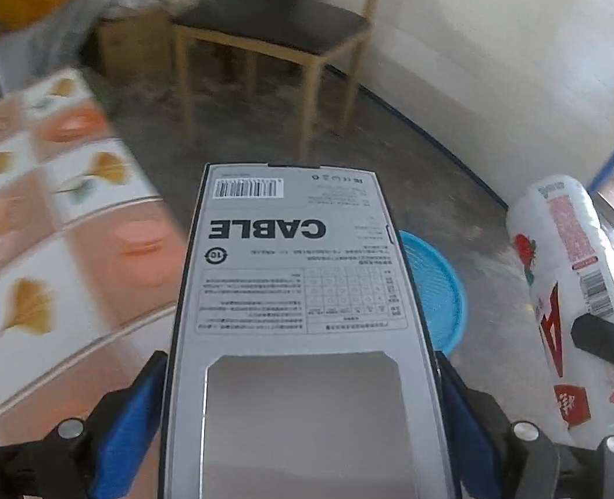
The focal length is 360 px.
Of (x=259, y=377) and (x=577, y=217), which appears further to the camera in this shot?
(x=577, y=217)

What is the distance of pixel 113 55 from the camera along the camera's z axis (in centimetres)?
104.3

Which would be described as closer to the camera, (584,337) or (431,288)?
(584,337)

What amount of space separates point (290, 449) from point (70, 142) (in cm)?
33.0

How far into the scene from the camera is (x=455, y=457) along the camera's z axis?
7.7cm

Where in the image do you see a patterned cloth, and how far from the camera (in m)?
(20,246), 0.199 m

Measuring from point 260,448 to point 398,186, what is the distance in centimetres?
97.5

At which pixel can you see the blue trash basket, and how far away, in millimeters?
[438, 293], 571 millimeters

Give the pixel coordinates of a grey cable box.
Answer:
(299, 316)

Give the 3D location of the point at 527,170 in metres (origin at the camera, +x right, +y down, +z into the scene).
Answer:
(0.652, -0.239, 0.900)

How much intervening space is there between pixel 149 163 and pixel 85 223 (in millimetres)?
785

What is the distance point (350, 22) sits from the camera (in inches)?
27.91

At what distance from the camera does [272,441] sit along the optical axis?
77 millimetres

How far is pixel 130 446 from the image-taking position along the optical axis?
7.2 centimetres

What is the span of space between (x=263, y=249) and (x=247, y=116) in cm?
107.7

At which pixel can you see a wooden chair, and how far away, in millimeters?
[287, 31], 629 millimeters

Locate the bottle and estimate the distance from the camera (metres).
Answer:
[566, 293], 0.149 metres

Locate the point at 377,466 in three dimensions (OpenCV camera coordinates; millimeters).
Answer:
(17, 52, 74)

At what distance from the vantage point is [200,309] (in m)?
0.10

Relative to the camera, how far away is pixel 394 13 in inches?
38.99

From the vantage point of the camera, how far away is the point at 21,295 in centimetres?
17.7

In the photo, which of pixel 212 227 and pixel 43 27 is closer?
pixel 212 227
